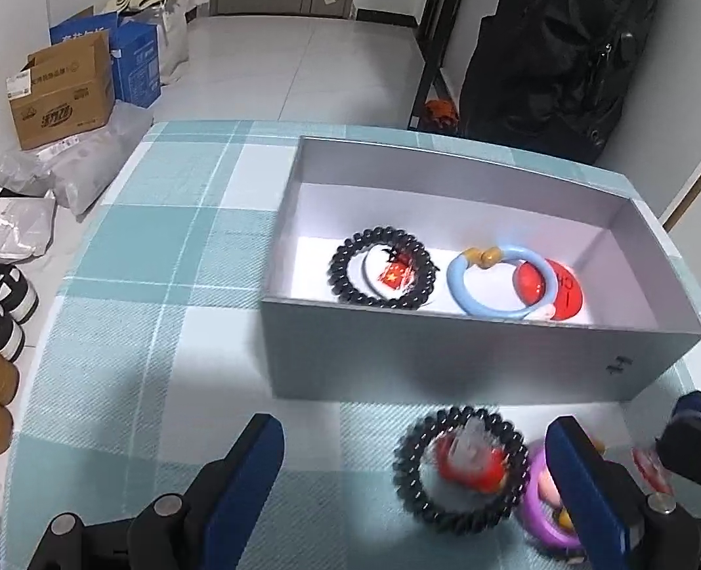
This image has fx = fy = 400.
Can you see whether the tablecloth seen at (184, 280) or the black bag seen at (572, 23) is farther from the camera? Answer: The black bag is further away.
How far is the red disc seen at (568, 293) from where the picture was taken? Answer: The camera is 20 centimeters from the red disc seen at (568, 293).
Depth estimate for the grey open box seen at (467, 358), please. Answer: Maybe 13 centimeters.
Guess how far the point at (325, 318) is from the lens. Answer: That's 12 centimeters.
